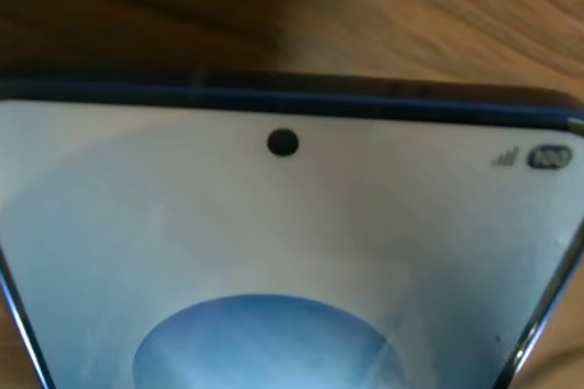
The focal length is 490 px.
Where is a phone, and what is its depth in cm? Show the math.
Position in the image: (285, 244)
Opposite edges: (4, 294), (558, 291)
Apparent size = sqrt((558 - 4)^2 + (294 - 291)^2) = 554 px
Actual size: about 7.2 cm
Distance from the camera = focal length * actual size / apparent size = 490 * 7.2 / 554 = 6.4 cm
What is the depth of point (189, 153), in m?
0.05
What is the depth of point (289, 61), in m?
0.08
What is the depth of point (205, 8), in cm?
6.5
